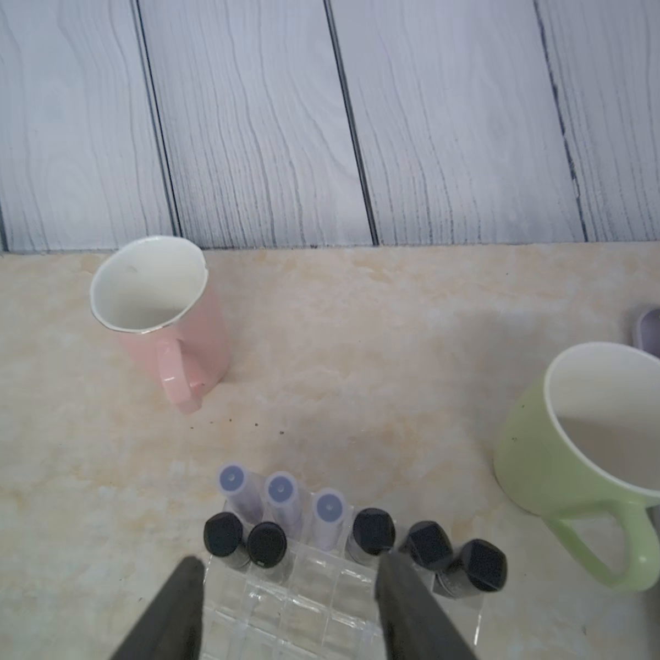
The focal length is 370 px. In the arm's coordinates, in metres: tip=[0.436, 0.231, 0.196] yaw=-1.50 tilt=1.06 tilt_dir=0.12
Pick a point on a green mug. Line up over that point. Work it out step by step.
Green mug: at (622, 406)
Spot straight below the gripper: (314, 597)
Offset right in the image ≈ 0.195 m
Offset up in the image ≈ 0.092 m
Image right, in the arm's axes = (cos(yaw), sin(yaw)) = (cos(-1.50), sin(-1.50)) = (0.071, -0.997)
Image up, in the arm's axes = (-sin(yaw), cos(yaw)) = (0.997, 0.071)
Move = offset right × image right + offset up × image up = 0.195 × (0.071, -0.997) + 0.092 × (0.997, 0.071) = (0.106, -0.188) m
Goal = tip + move = (0.436, 0.231) + (0.106, -0.188) = (0.542, 0.043) m
Distance to move = √(0.106² + (-0.188)²) = 0.216 m
Lined up to begin with (within 0.02 m)? 0.216 ≥ 0.02, so no
